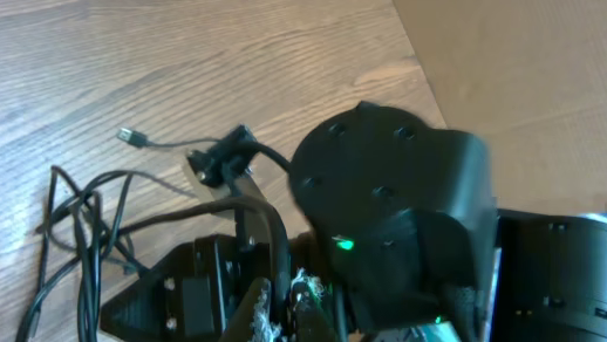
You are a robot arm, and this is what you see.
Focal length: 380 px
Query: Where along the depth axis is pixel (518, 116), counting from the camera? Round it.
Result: The camera is separated from pixel (518, 116) by 81 cm.
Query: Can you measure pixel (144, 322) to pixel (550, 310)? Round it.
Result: In the real scene, pixel (144, 322) and pixel (550, 310) are separated by 20 cm, point to point.
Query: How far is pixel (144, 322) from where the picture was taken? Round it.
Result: Pixel (144, 322) appears at a camera distance of 21 cm.
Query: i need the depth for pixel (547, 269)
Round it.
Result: The depth of pixel (547, 269) is 16 cm.
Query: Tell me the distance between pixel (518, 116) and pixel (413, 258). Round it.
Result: The vector from pixel (518, 116) to pixel (413, 258) has a length of 80 cm.
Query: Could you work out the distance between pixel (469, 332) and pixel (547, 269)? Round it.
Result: The straight-line distance between pixel (469, 332) and pixel (547, 269) is 4 cm.
